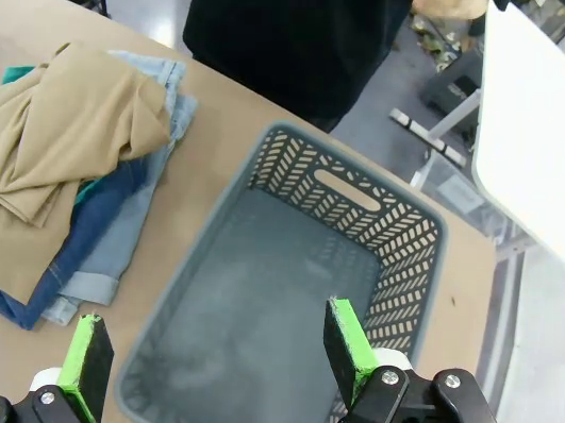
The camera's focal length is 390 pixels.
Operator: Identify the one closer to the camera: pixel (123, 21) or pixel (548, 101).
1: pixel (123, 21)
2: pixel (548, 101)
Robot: 2: pixel (548, 101)
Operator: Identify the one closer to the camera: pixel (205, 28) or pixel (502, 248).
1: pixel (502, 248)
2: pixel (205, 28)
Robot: 2: pixel (205, 28)
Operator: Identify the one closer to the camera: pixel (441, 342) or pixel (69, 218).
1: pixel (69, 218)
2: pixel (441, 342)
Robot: 1: pixel (69, 218)
